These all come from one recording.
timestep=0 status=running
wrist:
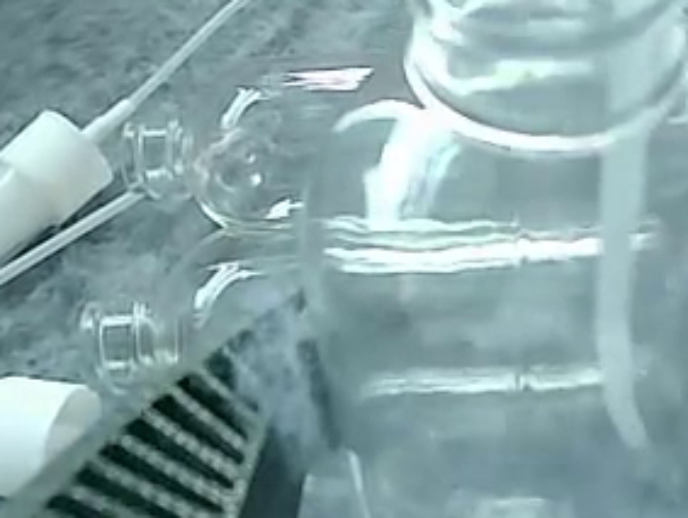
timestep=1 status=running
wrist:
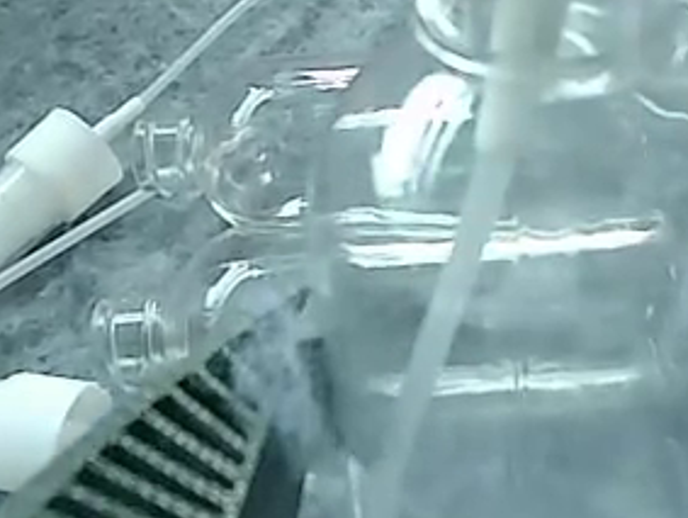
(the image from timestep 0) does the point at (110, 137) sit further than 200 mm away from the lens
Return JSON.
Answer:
{"value": true}
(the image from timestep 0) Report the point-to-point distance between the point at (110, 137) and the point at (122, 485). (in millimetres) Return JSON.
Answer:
{"value_mm": 187}
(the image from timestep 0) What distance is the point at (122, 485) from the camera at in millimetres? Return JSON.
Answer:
{"value_mm": 103}
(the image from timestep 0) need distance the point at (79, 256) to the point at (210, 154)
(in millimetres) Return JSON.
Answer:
{"value_mm": 41}
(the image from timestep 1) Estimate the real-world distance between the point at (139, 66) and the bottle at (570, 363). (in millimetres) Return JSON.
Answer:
{"value_mm": 210}
